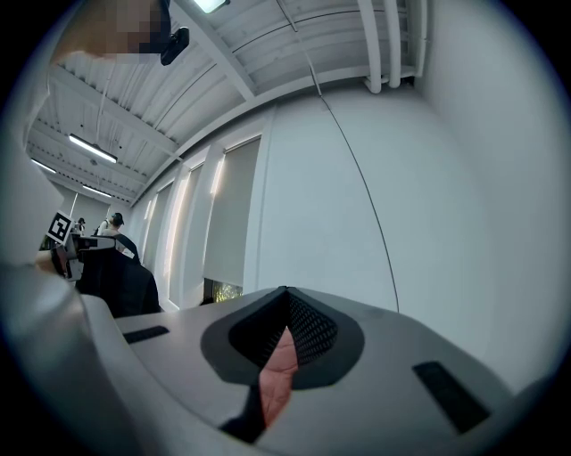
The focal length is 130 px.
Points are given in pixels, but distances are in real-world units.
the spot at pixel (354, 158) to the spot at pixel (358, 244) dist	49.9 centimeters
range the spot at pixel (226, 262) to the spot at pixel (358, 162)	127.5 centimeters
camera-to-spot at pixel (226, 262) distance	113.5 centimeters
the spot at pixel (354, 158) rearward offset from the spot at pixel (358, 244)	10.5 centimeters
distance from the spot at pixel (169, 196) to the spot at pixel (260, 100)	207.0 centimeters
the spot at pixel (358, 162) camera depth	68.9 centimeters
farther object (the spot at pixel (260, 100) | the spot at pixel (385, 114))	The spot at pixel (260, 100)
the spot at pixel (169, 196) depth from viewpoint	183.8 centimeters
